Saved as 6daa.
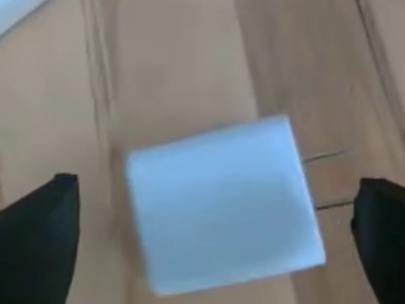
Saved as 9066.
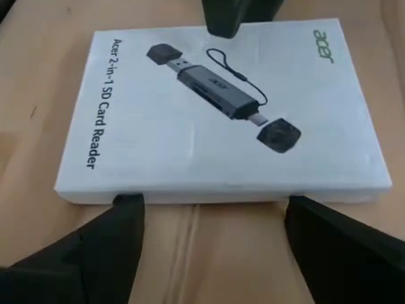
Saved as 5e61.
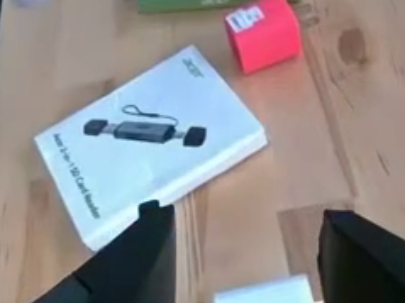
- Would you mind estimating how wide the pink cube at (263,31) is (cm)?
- 4.1 cm
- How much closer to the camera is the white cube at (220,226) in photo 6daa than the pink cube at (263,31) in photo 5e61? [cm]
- 20.0 cm
